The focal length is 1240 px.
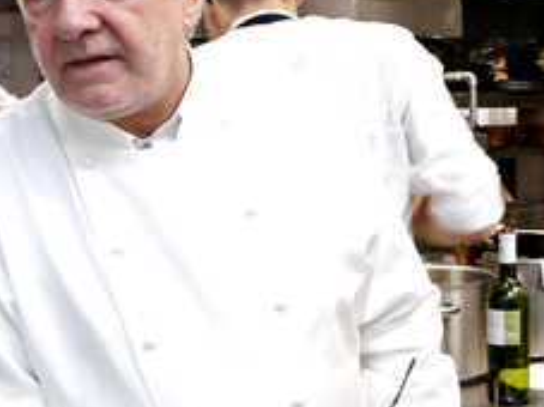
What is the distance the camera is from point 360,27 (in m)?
3.07

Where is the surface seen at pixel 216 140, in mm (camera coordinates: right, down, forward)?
(-70, -81, 1594)

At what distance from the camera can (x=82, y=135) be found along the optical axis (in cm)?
154

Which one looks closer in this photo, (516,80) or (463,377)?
(463,377)

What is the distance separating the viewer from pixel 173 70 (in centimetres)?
159

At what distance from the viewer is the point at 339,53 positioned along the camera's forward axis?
3.05 m

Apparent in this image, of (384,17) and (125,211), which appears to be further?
(384,17)

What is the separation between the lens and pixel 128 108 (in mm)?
1494

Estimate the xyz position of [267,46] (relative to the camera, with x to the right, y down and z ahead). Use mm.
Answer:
(-11, -381, 3011)

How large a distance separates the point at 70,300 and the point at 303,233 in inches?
12.4

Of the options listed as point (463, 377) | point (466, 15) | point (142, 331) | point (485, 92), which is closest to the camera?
point (142, 331)

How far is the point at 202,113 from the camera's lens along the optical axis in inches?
63.6

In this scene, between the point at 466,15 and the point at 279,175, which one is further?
the point at 466,15

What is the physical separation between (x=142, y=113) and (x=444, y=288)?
3.52ft

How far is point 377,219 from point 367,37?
4.59 ft

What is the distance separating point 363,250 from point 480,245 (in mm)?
2199

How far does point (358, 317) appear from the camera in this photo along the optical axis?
171cm

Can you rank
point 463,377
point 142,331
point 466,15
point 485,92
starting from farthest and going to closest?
point 466,15, point 485,92, point 463,377, point 142,331

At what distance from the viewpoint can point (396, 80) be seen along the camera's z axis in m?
3.04

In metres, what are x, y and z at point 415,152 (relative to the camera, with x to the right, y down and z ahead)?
(0.36, -0.13, 3.10)

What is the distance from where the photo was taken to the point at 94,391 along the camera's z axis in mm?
1481

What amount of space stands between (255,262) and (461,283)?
1091 mm

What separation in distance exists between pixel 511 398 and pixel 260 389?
3.39 feet
